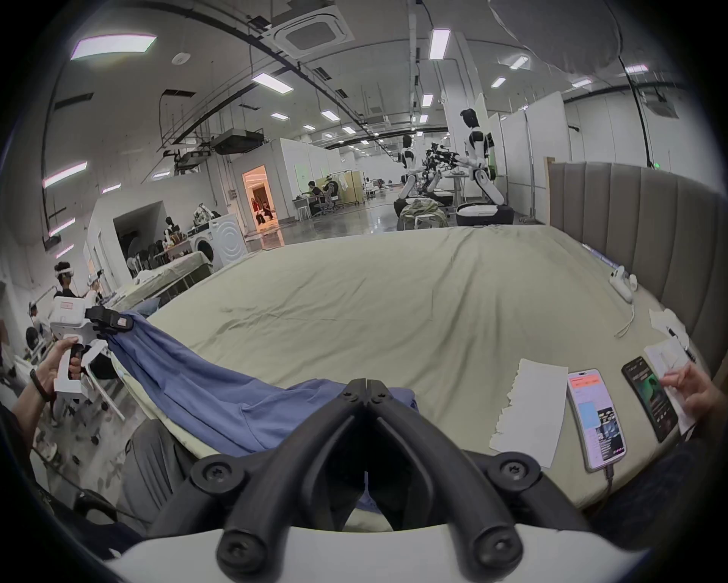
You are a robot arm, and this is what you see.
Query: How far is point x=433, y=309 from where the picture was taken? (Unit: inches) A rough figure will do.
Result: Somewhere near 17 inches.
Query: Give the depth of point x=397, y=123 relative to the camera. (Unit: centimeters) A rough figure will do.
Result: Somewhere near 678 centimeters.
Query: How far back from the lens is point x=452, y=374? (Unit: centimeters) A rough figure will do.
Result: 28 centimeters from the camera.
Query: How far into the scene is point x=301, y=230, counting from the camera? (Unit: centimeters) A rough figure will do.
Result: I'd estimate 537 centimeters.
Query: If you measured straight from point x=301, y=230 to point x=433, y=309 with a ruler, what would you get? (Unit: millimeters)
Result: About 5507 millimeters apart.
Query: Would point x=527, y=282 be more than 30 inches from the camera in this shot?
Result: no
